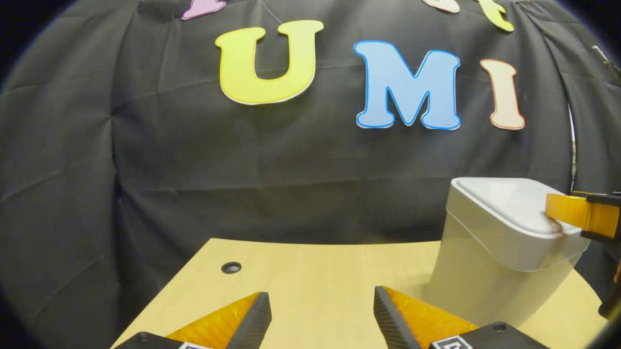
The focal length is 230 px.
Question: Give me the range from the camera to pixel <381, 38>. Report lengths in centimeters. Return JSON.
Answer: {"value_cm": 52.4}

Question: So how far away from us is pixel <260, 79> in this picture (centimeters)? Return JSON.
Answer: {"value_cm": 56.2}

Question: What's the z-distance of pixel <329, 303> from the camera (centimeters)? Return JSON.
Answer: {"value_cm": 39.0}

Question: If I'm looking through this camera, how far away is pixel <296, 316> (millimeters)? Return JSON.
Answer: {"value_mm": 355}

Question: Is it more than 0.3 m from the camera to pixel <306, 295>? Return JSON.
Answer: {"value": true}

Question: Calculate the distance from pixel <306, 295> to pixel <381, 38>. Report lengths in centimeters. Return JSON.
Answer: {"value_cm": 77.6}

